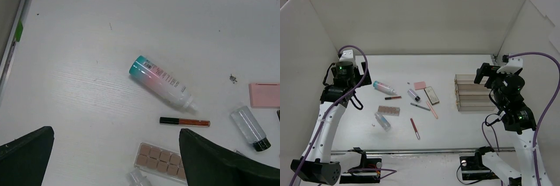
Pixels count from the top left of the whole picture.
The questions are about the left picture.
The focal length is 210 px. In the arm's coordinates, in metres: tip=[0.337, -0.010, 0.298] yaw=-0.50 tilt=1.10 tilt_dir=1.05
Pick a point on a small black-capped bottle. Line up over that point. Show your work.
Small black-capped bottle: at (250, 129)
Spot straight below the gripper: (114, 146)
Error right in the image ≈ 0.267 m
Error up in the image ≈ 0.034 m
Image right, in the arm's axes = (cos(yaw), sin(yaw)) = (cos(-0.50), sin(-0.50)) = (0.878, -0.479)
Image up, in the arm's axes = (-sin(yaw), cos(yaw)) = (0.479, 0.878)
Move = error right × image right + error up × image up = 0.267 × (0.878, -0.479) + 0.034 × (0.479, 0.878) = (0.251, -0.098) m
Goal = tip + move = (0.337, -0.010) + (0.251, -0.098) = (0.588, -0.108) m
Length of the move = √(0.251² + (-0.098)²) = 0.269 m
Lined up before the move (within 0.02 m)? 0.269 ≥ 0.02, so no
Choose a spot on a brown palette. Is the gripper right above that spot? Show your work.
Brown palette: at (159, 161)
Spot straight below the gripper: (114, 146)
Error right in the image ≈ 0.090 m
Error up in the image ≈ -0.029 m
Image right, in the arm's axes = (cos(yaw), sin(yaw)) = (cos(-0.50), sin(-0.50)) = (0.878, -0.479)
Image up, in the arm's axes = (-sin(yaw), cos(yaw)) = (0.479, 0.878)
Move = error right × image right + error up × image up = 0.090 × (0.878, -0.479) + (-0.029) × (0.479, 0.878) = (0.065, -0.069) m
Goal = tip + move = (0.337, -0.010) + (0.065, -0.069) = (0.402, -0.079) m
Length of the move = √(0.065² + (-0.069)²) = 0.095 m
Lined up (within 0.02 m)? 0.095 ≥ 0.02, so no
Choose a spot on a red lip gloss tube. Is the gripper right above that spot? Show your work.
Red lip gloss tube: at (184, 121)
Spot straight below the gripper: (114, 146)
Error right in the image ≈ 0.143 m
Error up in the image ≈ 0.051 m
Image right, in the arm's axes = (cos(yaw), sin(yaw)) = (cos(-0.50), sin(-0.50)) = (0.878, -0.479)
Image up, in the arm's axes = (-sin(yaw), cos(yaw)) = (0.479, 0.878)
Move = error right × image right + error up × image up = 0.143 × (0.878, -0.479) + 0.051 × (0.479, 0.878) = (0.150, -0.024) m
Goal = tip + move = (0.337, -0.010) + (0.150, -0.024) = (0.487, -0.034) m
Length of the move = √(0.150² + (-0.024)²) = 0.152 m
Lined up (within 0.02 m)? 0.152 ≥ 0.02, so no
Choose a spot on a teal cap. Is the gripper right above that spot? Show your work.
Teal cap: at (135, 68)
Spot straight below the gripper: (114, 146)
Error right in the image ≈ 0.040 m
Error up in the image ≈ 0.152 m
Image right, in the arm's axes = (cos(yaw), sin(yaw)) = (cos(-0.50), sin(-0.50)) = (0.878, -0.479)
Image up, in the arm's axes = (-sin(yaw), cos(yaw)) = (0.479, 0.878)
Move = error right × image right + error up × image up = 0.040 × (0.878, -0.479) + 0.152 × (0.479, 0.878) = (0.108, 0.114) m
Goal = tip + move = (0.337, -0.010) + (0.108, 0.114) = (0.445, 0.104) m
Length of the move = √(0.108² + 0.114²) = 0.157 m
Lined up (within 0.02 m)? 0.157 ≥ 0.02, so no
